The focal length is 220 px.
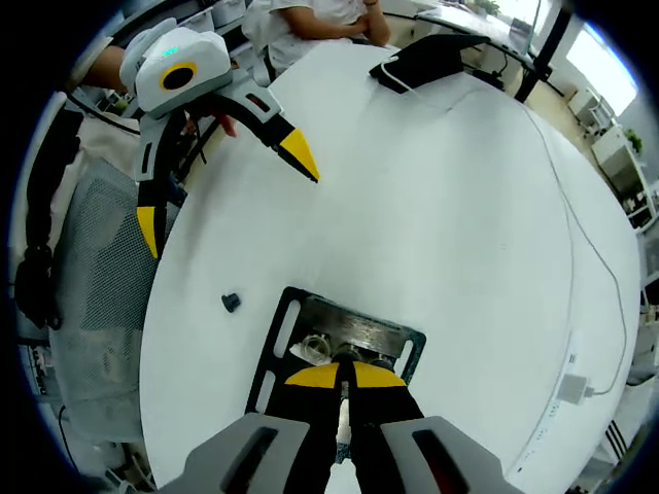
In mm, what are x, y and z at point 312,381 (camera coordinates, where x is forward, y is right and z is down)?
(82, -12, 51)

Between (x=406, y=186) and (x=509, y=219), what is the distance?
137 millimetres

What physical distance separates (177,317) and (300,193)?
0.200m

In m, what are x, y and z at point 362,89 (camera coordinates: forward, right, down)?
(0.253, 0.034, -0.258)

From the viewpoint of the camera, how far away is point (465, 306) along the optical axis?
0.186 meters

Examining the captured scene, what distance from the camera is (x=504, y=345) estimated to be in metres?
0.175

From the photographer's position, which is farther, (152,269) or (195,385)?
(152,269)

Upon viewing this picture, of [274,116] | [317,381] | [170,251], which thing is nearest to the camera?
[317,381]

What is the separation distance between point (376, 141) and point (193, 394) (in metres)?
0.369

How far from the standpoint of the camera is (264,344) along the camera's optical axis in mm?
184

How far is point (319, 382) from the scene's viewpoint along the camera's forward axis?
8.1cm

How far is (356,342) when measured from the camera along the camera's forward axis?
0.143 meters

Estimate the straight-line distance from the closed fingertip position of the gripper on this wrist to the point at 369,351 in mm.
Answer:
23

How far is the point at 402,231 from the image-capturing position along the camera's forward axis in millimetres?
204

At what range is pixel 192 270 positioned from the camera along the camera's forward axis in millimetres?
204

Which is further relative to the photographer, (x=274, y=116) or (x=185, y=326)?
(x=185, y=326)

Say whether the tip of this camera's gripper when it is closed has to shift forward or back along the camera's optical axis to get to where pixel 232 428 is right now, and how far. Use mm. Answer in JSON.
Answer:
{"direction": "back", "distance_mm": 81}

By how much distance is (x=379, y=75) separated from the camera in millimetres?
248

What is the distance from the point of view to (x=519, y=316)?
17.9cm

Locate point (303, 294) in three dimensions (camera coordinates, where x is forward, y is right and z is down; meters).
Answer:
(0.189, -0.033, 0.031)

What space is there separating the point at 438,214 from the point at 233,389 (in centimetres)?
27.9

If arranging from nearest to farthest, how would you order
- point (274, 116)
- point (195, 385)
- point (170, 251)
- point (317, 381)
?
point (317, 381) < point (274, 116) < point (195, 385) < point (170, 251)

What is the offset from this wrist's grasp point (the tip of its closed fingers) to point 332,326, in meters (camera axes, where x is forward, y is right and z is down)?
(0.021, -0.010, -0.016)

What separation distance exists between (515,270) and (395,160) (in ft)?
0.613

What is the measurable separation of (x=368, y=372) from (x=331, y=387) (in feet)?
0.076

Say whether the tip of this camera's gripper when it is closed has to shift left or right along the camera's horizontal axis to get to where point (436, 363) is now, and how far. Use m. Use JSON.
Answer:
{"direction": "right", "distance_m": 0.086}

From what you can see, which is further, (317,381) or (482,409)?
(482,409)
